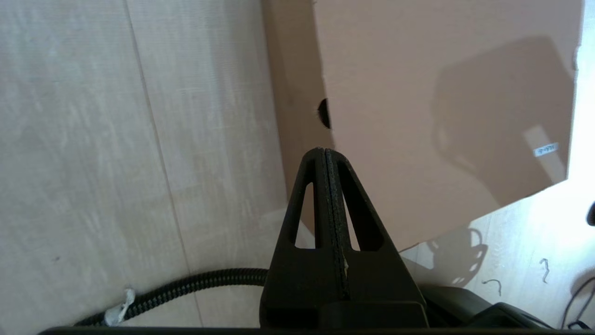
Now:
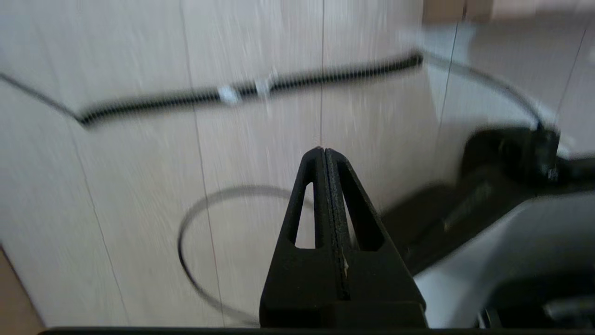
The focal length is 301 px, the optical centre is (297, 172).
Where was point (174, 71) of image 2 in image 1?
out of view
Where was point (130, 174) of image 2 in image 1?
out of view
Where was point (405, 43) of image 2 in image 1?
[262, 219]
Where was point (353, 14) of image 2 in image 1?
[196, 212]
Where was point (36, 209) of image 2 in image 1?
out of view
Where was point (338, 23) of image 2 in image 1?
[181, 226]
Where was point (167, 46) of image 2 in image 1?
out of view
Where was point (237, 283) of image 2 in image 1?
out of view
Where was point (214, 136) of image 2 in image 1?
out of view
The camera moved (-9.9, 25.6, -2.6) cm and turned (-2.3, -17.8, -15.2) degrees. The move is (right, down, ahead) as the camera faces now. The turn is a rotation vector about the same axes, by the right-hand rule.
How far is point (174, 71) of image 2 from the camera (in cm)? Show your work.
Match in image 1: out of view, so can't triangulate
Depth by eye ≈ 48.7 cm
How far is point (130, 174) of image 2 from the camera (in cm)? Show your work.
Match in image 1: out of view, so can't triangulate
Depth by eye ≈ 55.3 cm
